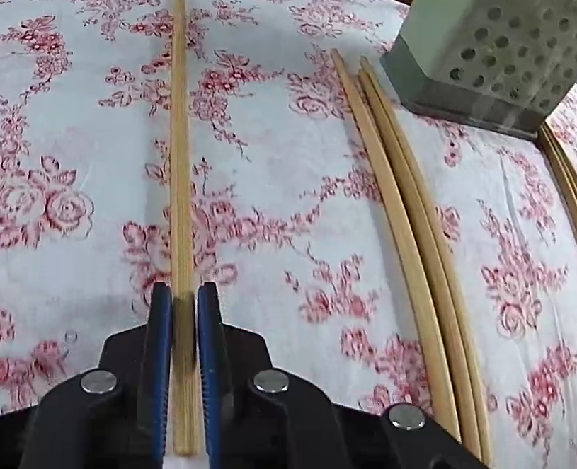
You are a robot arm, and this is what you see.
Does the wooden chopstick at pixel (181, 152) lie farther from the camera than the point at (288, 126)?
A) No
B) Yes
A
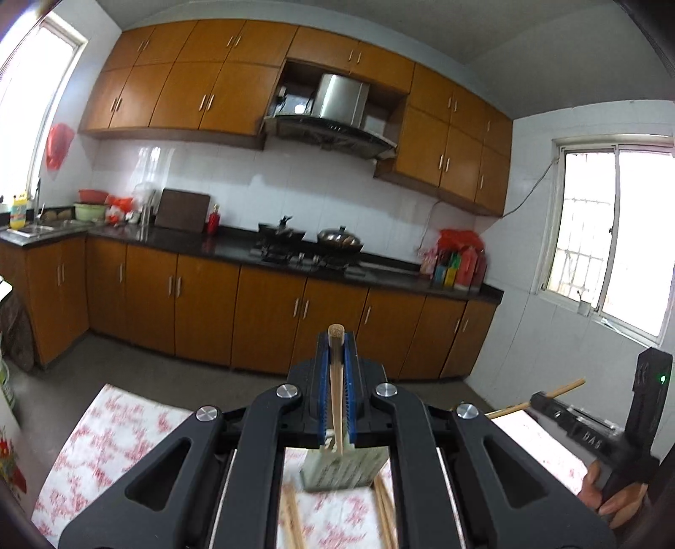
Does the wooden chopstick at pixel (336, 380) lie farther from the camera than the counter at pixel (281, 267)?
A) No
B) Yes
A
